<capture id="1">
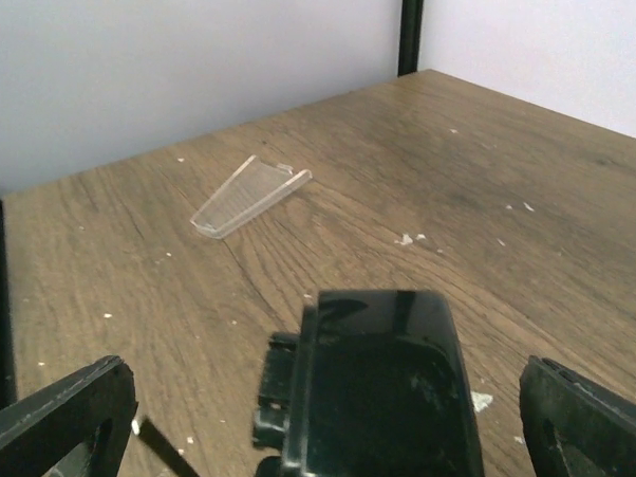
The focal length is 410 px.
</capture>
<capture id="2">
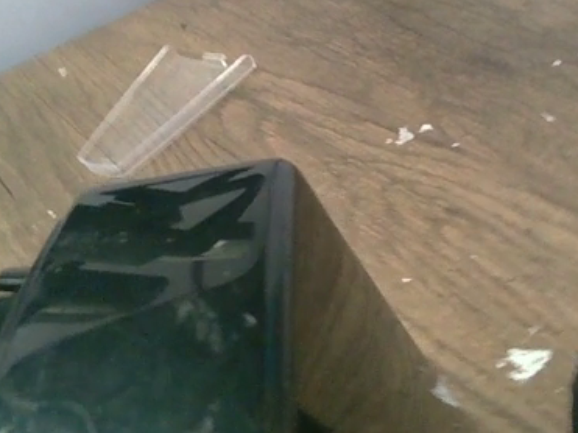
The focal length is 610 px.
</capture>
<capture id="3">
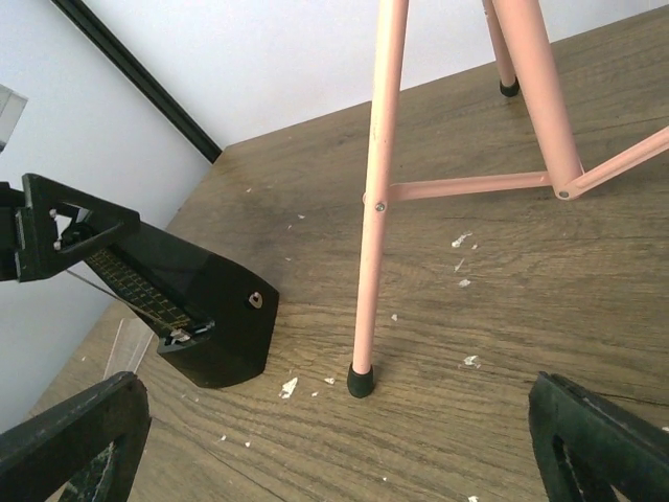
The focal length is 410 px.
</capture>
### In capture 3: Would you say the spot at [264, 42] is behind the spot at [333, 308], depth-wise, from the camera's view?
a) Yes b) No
a

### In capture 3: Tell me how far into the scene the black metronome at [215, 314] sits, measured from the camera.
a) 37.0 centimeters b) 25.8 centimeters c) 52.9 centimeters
a

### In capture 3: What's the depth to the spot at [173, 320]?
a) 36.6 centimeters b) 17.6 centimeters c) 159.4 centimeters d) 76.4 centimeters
a

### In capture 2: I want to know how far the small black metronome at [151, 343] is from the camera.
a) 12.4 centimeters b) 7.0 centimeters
b

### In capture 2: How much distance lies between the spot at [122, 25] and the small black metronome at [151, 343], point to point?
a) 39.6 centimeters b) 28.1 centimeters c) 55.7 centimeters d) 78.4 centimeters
c

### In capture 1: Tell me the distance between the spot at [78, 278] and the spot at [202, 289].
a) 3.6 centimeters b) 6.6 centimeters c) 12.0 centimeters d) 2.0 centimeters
c

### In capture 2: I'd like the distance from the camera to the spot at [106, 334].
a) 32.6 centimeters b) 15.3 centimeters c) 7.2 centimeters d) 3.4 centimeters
c

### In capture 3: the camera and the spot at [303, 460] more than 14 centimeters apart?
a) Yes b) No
a

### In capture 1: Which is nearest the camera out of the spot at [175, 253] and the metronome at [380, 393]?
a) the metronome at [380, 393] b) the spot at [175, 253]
a

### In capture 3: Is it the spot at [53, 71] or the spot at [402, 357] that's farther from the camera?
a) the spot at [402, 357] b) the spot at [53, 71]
b

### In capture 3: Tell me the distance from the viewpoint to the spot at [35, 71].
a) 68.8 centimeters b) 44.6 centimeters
a

